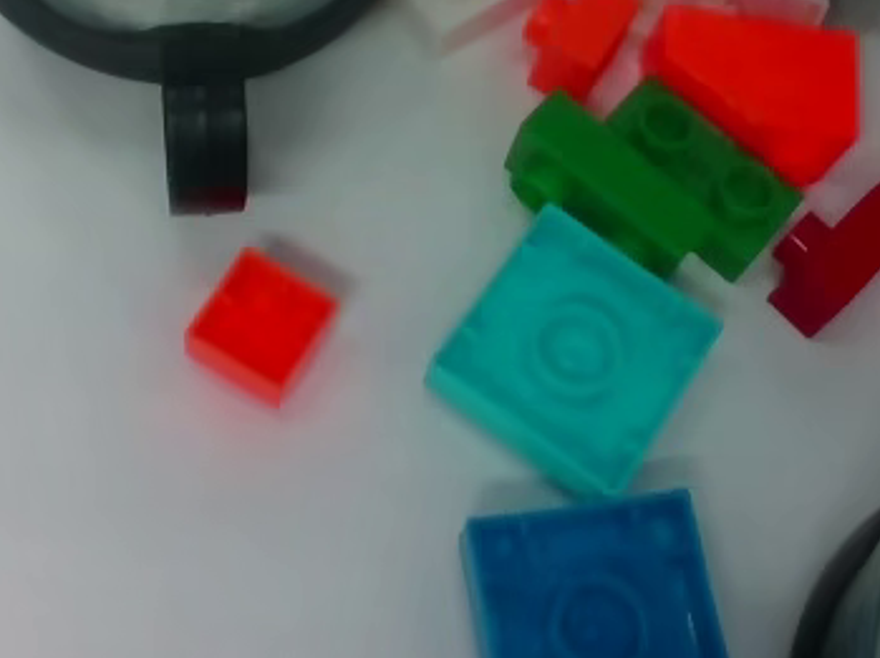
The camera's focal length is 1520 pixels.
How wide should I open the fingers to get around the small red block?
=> 1.6 cm.
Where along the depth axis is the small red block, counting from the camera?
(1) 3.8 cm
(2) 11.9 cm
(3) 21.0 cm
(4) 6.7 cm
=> 3
